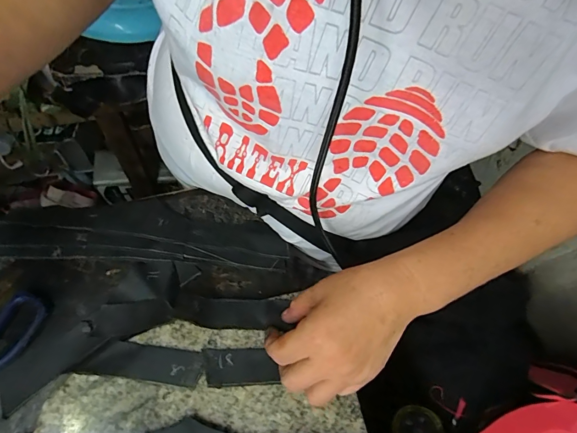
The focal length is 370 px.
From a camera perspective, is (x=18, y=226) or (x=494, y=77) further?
(x=18, y=226)

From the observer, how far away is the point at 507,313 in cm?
57.1

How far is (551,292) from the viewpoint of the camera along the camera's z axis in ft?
2.086

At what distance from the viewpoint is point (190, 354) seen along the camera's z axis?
324 mm

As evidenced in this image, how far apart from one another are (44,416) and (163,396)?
0.094 m

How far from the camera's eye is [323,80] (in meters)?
0.225

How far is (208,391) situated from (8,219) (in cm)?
27.6

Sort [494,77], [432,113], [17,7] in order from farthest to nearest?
1. [17,7]
2. [432,113]
3. [494,77]

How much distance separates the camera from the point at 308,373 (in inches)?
10.97

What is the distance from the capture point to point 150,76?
0.375 meters

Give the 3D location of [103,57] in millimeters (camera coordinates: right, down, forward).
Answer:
(-296, -255, 586)

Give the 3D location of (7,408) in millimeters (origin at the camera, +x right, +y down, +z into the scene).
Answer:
(-243, 165, 317)

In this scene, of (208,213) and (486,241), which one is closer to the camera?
(486,241)

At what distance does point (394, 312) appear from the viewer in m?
0.273

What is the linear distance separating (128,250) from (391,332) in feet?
0.854

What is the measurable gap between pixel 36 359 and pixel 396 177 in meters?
0.350

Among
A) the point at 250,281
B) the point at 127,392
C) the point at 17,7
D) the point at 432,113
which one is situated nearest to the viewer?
the point at 432,113

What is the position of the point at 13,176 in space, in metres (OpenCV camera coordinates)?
(-0.895, -0.129, 1.193)

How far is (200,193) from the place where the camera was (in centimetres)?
41.0

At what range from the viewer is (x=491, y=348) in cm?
54.2

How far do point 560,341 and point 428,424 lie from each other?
0.290 metres

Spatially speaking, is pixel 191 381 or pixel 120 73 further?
pixel 120 73

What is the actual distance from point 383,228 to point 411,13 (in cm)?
20.6
